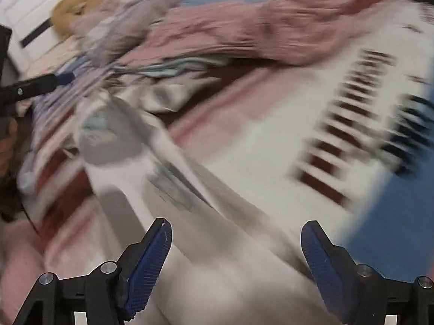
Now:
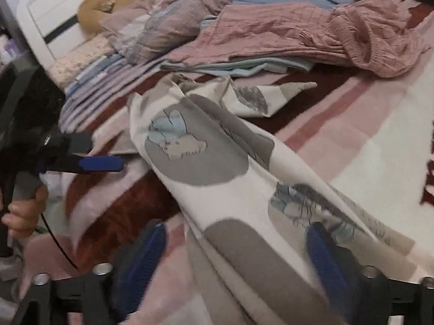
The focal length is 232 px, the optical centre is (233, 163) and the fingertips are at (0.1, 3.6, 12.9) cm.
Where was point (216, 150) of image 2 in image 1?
[122, 140]
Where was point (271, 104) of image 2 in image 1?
[173, 100]
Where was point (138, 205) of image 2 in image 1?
[77, 188]
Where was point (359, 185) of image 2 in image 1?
[229, 164]
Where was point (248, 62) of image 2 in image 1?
[173, 63]
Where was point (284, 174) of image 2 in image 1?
[159, 156]
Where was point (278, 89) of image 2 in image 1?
[180, 87]
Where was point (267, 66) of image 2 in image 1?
[188, 65]
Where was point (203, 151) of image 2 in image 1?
[114, 141]
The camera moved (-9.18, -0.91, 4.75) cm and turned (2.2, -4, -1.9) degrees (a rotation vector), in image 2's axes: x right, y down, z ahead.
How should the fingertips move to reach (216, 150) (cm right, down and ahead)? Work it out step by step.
In image 1: (122, 140)
Lens distortion: too large to triangulate
Estimated depth ≈ 19.1 cm
Right of the camera = (x − centre x) × depth / focal length = (216 − 233) × 19.1 / 232 = -1.4 cm
Down from the camera = (y − centre y) × depth / focal length = (150 − 163) × 19.1 / 232 = -1.1 cm
Offset = (right, down, depth) − fingertips = (-1.4, -1.1, 19.1) − (0.1, 3.6, 12.9) = (-1.5, -4.7, 6.2) cm
Between the fingers? no
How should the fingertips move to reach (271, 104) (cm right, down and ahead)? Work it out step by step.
In image 1: (173, 100)
Lens distortion: small
Corrected for the turn = (173, 100) rotated by (-2.2, 4, 1.9) degrees = (192, 109)
Parallax in x = 192 − 271 = -79 px
Pixels from centre = 192 − 233 = -41 px
Depth = (focal length × move right − pixels from centre × move ahead) / parallax = (232 × (-9.18) − (-41) × 4.75) / (-79) = (-2129.76 − (-194.75)) / (-79) = -1935.01 / (-79) = 24.5 cm
Right of the camera ≈ 4.1 cm
Down from the camera ≈ -6.4 cm
Offset = (right, down, depth) − fingertips = (4.1, -6.4, 24.5) − (0.1, 3.6, 12.9) = (4.0, -10.0, 11.6) cm
Between the fingers? no
